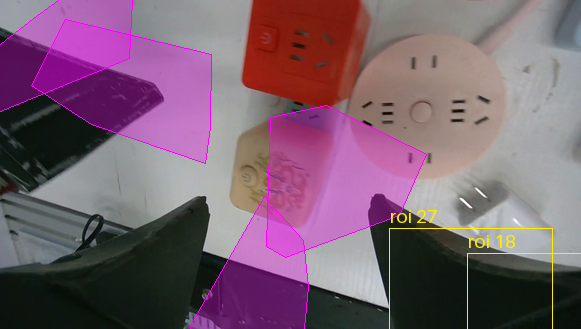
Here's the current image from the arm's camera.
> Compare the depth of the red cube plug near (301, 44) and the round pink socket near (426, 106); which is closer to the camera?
The red cube plug.
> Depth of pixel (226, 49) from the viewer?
About 0.266 meters.
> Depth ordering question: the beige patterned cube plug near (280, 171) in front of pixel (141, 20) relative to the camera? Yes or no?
Yes.
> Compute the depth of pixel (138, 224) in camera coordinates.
About 0.376 meters.
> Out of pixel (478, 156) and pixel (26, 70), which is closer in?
Pixel (26, 70).
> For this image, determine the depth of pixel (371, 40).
About 0.226 meters.
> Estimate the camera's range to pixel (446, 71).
About 0.192 meters.
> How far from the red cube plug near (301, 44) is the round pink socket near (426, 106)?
About 0.099 meters.
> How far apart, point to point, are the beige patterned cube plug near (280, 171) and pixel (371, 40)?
About 0.128 meters.
